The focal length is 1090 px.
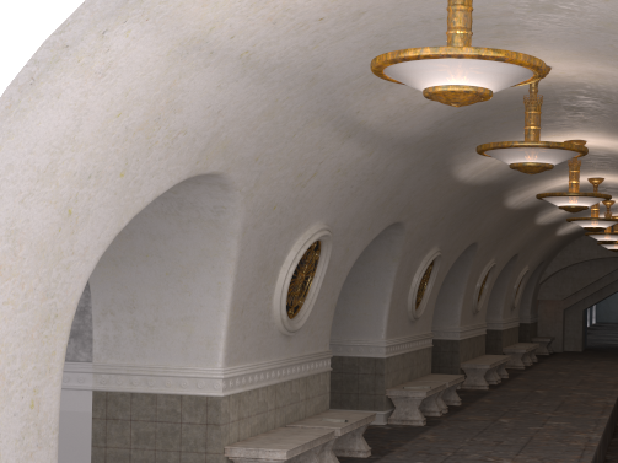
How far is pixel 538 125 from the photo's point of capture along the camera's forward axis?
9.67 metres

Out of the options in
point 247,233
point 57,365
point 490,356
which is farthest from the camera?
point 490,356

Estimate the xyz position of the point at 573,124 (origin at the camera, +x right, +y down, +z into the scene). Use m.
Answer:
(3.17, -1.29, 12.96)

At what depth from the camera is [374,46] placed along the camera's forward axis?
824 centimetres

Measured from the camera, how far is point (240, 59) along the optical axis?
732cm

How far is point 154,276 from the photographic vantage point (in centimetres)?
1013

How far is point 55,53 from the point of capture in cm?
587

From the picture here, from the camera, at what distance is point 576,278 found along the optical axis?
3380cm

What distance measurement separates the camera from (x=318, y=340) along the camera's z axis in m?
12.7

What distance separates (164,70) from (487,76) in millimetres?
2013

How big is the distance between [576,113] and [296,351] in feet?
13.5

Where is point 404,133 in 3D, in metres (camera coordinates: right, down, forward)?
(0.98, -1.00, 11.15)

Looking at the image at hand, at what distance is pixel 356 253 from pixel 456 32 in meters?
7.20

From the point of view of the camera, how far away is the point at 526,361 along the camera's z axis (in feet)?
92.2

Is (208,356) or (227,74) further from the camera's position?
(208,356)

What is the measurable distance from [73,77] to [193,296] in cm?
417

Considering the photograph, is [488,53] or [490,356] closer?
[488,53]

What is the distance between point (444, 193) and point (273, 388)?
4791 millimetres

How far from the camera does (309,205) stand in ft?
35.4

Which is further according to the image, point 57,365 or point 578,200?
point 578,200

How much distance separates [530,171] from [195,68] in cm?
374

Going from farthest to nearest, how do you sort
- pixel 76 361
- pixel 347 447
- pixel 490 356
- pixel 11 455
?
pixel 490 356 > pixel 347 447 > pixel 76 361 > pixel 11 455

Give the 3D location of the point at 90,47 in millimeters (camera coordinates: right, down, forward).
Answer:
(-1151, -974, 6042)
